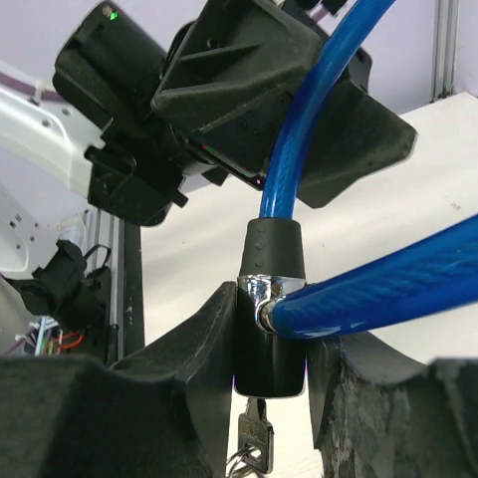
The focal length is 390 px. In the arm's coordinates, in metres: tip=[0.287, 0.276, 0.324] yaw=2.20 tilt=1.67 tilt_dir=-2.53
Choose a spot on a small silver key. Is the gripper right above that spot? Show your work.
Small silver key: pixel (255, 428)
Spot straight below the gripper: (271, 292)
Gap right in the picture ≈ -0.010 m
Gap up in the picture ≈ -0.043 m
Picture right, in the arm's axes = (cos(yaw), sin(yaw)) = (cos(2.20), sin(2.20)) = (-0.589, 0.808)
Picture up, in the arm's axes = (-sin(yaw), cos(yaw)) = (-0.808, -0.589)
Move = gap right * picture right + gap up * picture up = -0.010 * (-0.589, 0.808) + (-0.043) * (-0.808, -0.589) = (0.041, 0.017) m
New position = tip + move = (0.287, 0.276) + (0.041, 0.017) = (0.328, 0.293) m
Distance to move = sqrt(0.041^2 + 0.017^2) = 0.044 m
Lined up (within 0.02 m)? 0.044 >= 0.02, so no
